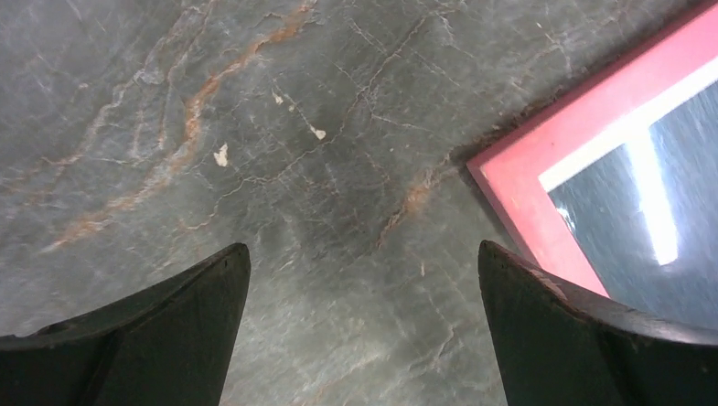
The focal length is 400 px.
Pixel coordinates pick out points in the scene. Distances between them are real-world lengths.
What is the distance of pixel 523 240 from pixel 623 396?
0.119 m

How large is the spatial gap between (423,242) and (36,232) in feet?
0.623

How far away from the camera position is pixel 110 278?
0.651 ft

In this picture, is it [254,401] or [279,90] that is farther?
[254,401]

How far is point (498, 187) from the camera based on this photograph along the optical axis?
174 mm

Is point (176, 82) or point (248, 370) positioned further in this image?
point (248, 370)

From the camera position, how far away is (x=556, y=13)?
0.183m

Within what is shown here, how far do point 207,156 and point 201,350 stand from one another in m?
0.109

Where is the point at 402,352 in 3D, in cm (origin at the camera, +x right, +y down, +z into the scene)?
(2.3, 7.9, 20.7)

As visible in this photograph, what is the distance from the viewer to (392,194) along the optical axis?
0.195 meters

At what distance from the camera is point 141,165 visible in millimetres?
190

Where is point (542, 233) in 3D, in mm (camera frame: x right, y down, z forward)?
(84, 14, 179)

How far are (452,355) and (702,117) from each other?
17.0cm

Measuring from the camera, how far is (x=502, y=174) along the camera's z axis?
17.3 cm

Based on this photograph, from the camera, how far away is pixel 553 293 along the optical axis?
0.305ft

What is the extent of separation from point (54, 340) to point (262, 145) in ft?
0.445

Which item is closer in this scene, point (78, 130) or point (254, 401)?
point (78, 130)

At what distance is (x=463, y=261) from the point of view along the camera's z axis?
0.200 metres

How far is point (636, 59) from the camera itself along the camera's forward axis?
168 mm

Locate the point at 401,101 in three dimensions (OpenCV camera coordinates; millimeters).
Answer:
(21, -49, 188)

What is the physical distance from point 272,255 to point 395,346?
0.262 feet
